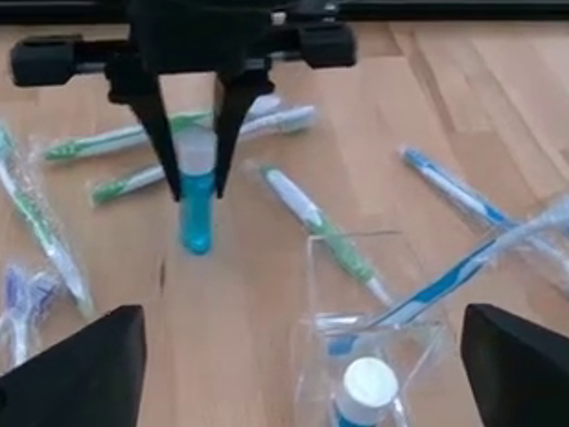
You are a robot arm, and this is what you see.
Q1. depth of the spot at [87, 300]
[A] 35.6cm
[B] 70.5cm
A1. [A]

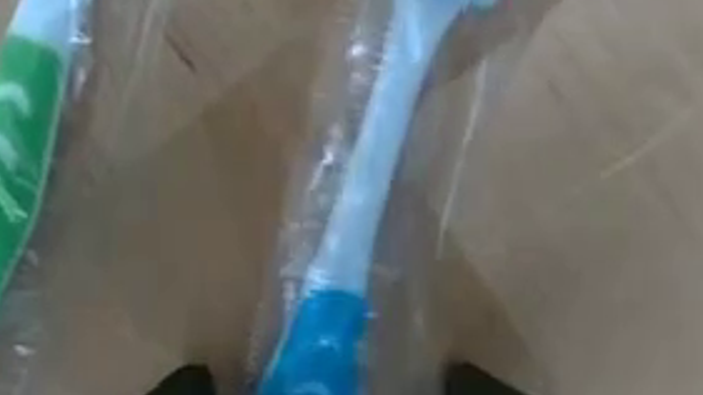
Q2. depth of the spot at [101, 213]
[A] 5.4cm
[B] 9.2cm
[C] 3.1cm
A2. [B]

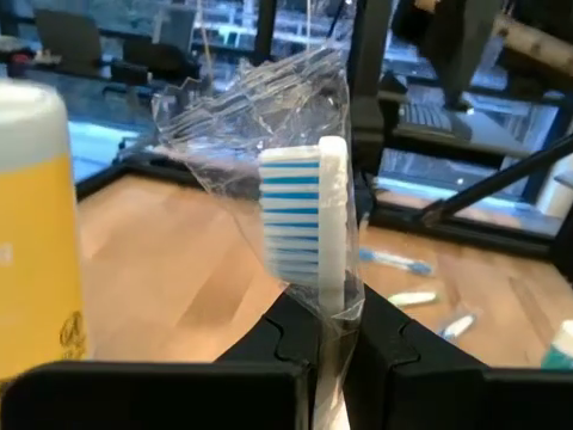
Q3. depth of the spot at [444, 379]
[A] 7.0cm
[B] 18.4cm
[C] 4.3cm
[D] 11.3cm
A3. [C]

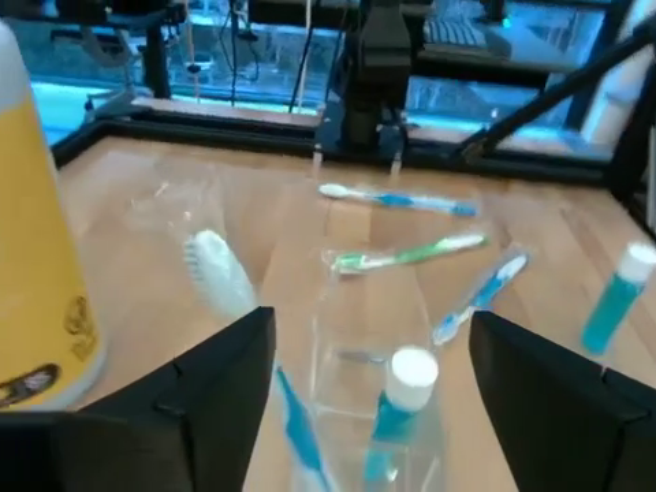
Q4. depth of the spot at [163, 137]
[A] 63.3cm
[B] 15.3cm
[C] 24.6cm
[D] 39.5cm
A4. [A]

